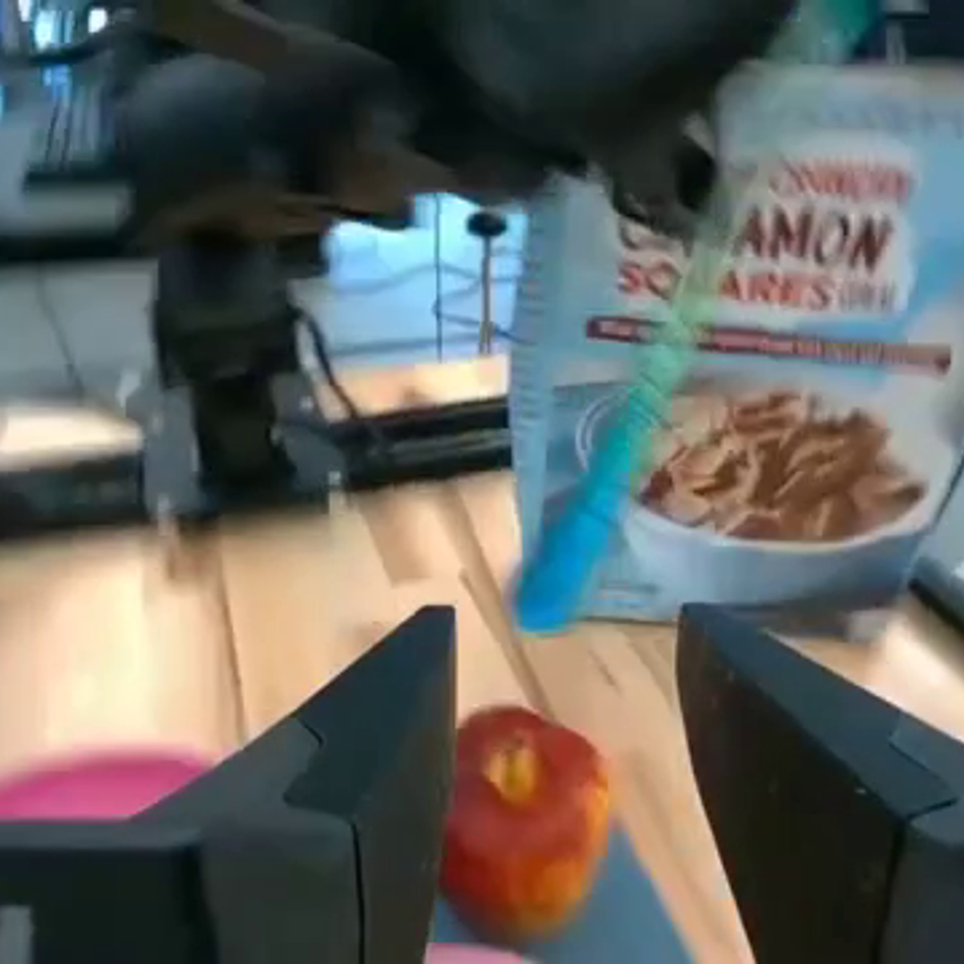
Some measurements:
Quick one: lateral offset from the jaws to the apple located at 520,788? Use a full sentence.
In the left-right direction, the apple located at 520,788 is displaced from the claw by 0.2 cm to the left.
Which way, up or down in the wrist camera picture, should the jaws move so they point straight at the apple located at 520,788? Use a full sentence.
In the wrist camera frame, the gripper points at the apple located at 520,788 by going down.
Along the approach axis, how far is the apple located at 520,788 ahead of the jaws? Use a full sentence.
The forward offset of the apple located at 520,788 from the gripper's fingertips along the gripper's pointing direction is 14.8 cm.
